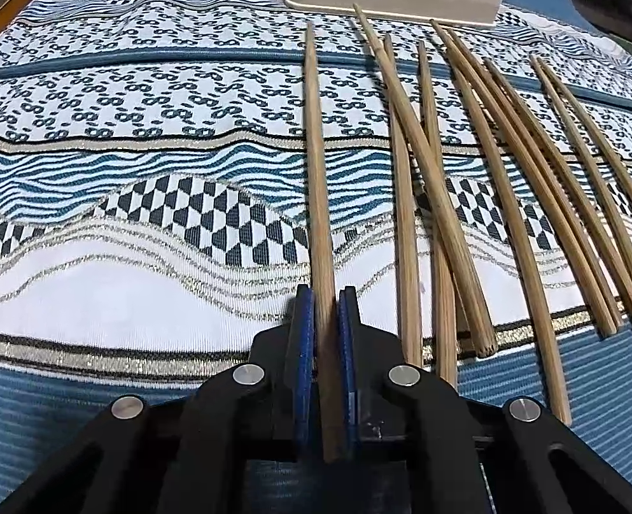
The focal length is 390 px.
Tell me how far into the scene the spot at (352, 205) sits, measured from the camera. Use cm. 15.6
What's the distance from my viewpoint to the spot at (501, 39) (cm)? 27.0
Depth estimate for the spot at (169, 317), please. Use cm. 12.3
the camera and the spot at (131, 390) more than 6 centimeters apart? yep
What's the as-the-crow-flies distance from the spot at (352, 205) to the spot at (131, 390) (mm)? 107
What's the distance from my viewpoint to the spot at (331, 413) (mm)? 112
